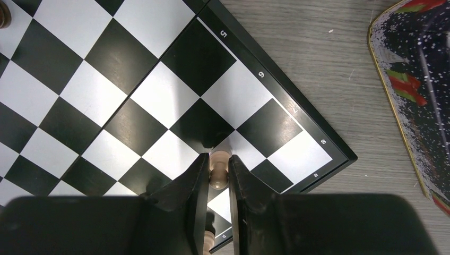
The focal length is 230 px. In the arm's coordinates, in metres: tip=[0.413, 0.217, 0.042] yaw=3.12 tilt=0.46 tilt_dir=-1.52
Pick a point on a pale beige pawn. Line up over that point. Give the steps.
Pale beige pawn: pixel (219, 158)
Spot straight below the gripper: (217, 158)
Gap right in the image ~ 0.002 m
Gap up in the image ~ -0.001 m
Image right, in the arm's axes = (cos(yaw), sin(yaw)) = (cos(3.12), sin(3.12)) = (-1.000, 0.022)
Image up, in the arm's axes = (-sin(yaw), cos(yaw)) = (-0.022, -1.000)
Move = gap right * image right + gap up * image up = 0.002 * (-1.000, 0.022) + (-0.001) * (-0.022, -1.000) = (-0.002, 0.001) m
New position = tip + move = (0.413, 0.217) + (-0.002, 0.001) = (0.411, 0.218) m
Distance to move = sqrt((-0.002)**2 + 0.001**2) = 0.002 m
Lined up before the move (within 0.02 m)? 0.002 < 0.02, so yes
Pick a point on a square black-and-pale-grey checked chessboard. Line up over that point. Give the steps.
Square black-and-pale-grey checked chessboard: pixel (143, 85)
Spot straight below the gripper: (217, 158)
Gap right in the image ~ -0.045 m
Gap up in the image ~ 0.046 m
Image right, in the arm's axes = (cos(yaw), sin(yaw)) = (cos(3.12), sin(3.12)) = (-1.000, 0.022)
Image up, in the arm's axes = (-sin(yaw), cos(yaw)) = (-0.022, -1.000)
Move = gap right * image right + gap up * image up = -0.045 * (-1.000, 0.022) + 0.046 * (-0.022, -1.000) = (0.044, -0.047) m
New position = tip + move = (0.413, 0.217) + (0.044, -0.047) = (0.457, 0.170) m
Distance to move = sqrt(0.044**2 + (-0.047)**2) = 0.064 m
Lined up before the move (within 0.02 m)? 0.064 >= 0.02, so no
